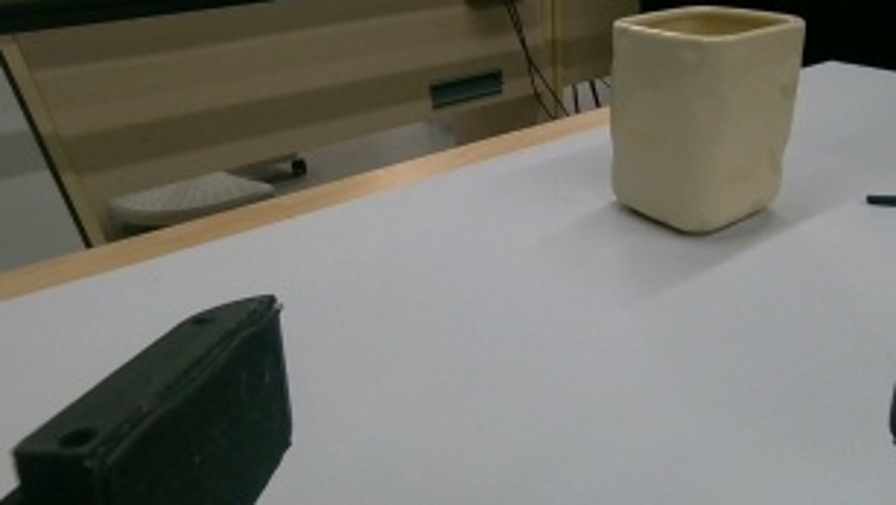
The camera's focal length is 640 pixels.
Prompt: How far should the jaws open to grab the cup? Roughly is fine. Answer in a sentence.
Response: The real width of the cup is roughly 96 millimeters.

